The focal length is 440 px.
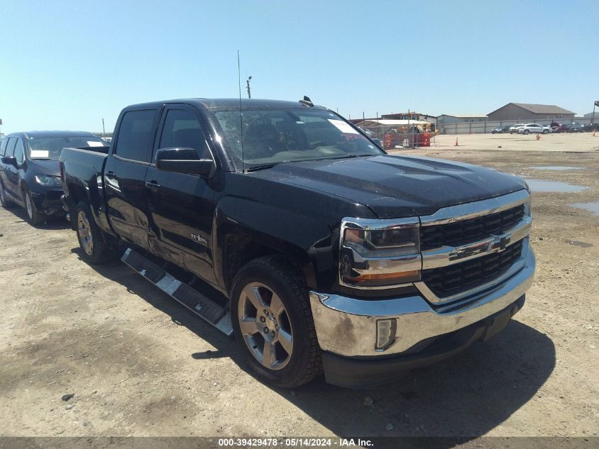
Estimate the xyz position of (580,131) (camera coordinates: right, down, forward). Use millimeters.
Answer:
(42152, -13963, 66783)

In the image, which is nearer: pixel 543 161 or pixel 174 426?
pixel 174 426

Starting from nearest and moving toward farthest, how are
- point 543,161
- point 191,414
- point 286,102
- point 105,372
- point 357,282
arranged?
1. point 357,282
2. point 191,414
3. point 105,372
4. point 286,102
5. point 543,161

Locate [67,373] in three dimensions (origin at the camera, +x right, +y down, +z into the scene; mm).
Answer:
(-1730, 1109, 3307)

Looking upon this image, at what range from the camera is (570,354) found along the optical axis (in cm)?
330

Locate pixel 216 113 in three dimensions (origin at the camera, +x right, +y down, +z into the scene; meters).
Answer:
(-0.67, -0.90, 3.63)

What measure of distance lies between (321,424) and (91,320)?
2.65 meters

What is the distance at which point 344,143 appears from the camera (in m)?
4.09

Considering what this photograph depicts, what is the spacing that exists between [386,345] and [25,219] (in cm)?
950

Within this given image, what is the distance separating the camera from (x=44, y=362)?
11.4 feet

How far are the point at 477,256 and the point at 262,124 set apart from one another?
207 cm

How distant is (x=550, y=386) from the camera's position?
9.63ft

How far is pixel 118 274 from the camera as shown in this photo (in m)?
5.60

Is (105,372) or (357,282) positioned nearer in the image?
(357,282)

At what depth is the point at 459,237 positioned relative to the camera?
2.52 metres

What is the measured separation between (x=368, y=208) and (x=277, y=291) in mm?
779

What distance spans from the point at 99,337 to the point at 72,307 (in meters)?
0.91

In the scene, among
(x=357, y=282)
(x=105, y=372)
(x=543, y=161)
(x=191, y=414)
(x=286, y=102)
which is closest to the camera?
(x=357, y=282)

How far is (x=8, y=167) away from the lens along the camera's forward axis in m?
9.64

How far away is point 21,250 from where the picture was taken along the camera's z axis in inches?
268

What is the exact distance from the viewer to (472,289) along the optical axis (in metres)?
2.61

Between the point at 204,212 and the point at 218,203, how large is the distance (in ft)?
0.68

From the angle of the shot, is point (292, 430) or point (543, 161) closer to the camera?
point (292, 430)
